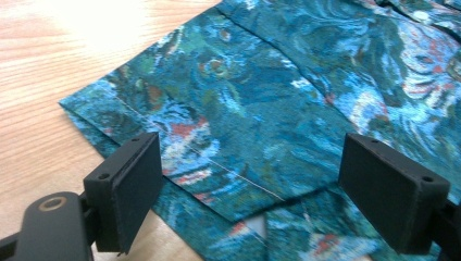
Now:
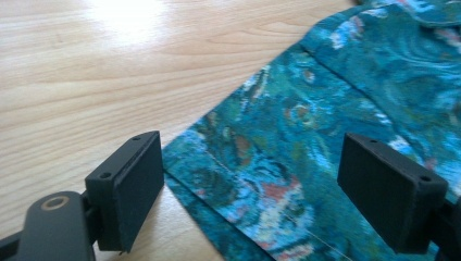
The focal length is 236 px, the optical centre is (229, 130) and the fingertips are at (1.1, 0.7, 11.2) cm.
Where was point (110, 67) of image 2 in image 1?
[27, 28]
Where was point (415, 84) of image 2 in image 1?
[319, 33]
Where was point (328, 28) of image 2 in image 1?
out of view
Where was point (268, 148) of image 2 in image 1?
[180, 95]
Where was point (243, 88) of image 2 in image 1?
[156, 45]
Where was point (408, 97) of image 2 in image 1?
[313, 46]
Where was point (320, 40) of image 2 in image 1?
[235, 4]
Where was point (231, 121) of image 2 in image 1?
[144, 73]
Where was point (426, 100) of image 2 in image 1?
[328, 46]
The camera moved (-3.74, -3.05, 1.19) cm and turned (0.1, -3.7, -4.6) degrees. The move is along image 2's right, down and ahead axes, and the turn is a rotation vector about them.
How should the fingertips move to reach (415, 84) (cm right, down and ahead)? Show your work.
In image 1: (319, 33)
Lens distortion: small
With the camera's turn undone = (319, 33) rotated by (-0.1, 3.7, 4.6) degrees = (345, 39)
Shift in x = 345 - 415 = -70 px
Pixels from centre = 345 - 229 = 116 px
Depth = (focal length * move right - pixels from centre * move ahead) / shift = (236 * (-3.74) - 116 * 1.19) / (-70) = (-882.64 - 138.04) / (-70) = -1020.68 / (-70) = 14.6 cm
Right of the camera: about 11.7 cm
Down from the camera: about -2.9 cm
From the fingertips = (right, down, depth) - fingertips = (11.7, -2.9, 14.6) - (1.1, 0.7, 11.2) = (10.6, -3.6, 3.4) cm
Is that point where the fingertips would close? no
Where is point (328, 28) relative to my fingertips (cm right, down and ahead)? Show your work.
In image 1: out of view, so can't triangulate
Depth: about 16.0 cm
Right of the camera = (x - centre x) * depth / focal length = (328 - 229) * 16.0 / 236 = 6.7 cm
Down from the camera = (y - centre y) * depth / focal length = (28 - 130) * 16.0 / 236 = -6.9 cm
From the fingertips = (right, down, depth) - fingertips = (6.7, -6.9, 16.0) - (1.1, 0.7, 11.2) = (5.6, -7.6, 4.8) cm
Is that point where the fingertips would close? no
